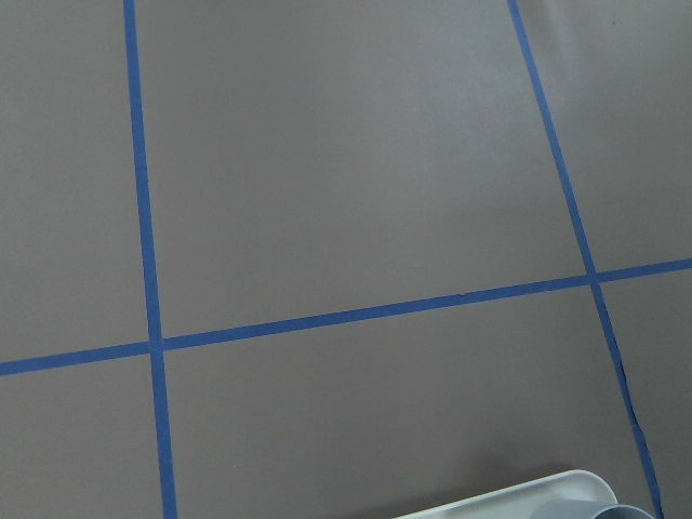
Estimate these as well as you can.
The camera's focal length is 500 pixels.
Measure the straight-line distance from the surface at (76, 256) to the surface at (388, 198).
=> about 27.5 centimeters
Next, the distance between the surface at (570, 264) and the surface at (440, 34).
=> about 27.2 centimeters
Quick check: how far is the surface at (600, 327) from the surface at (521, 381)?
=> about 9.7 centimeters
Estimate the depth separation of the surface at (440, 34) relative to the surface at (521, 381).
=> about 8.1 centimeters
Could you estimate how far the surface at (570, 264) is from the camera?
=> about 48.2 centimeters
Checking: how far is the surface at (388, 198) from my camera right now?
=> about 47.2 centimeters
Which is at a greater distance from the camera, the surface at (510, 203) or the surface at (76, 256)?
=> the surface at (510, 203)
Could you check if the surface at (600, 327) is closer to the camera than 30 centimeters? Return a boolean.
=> false
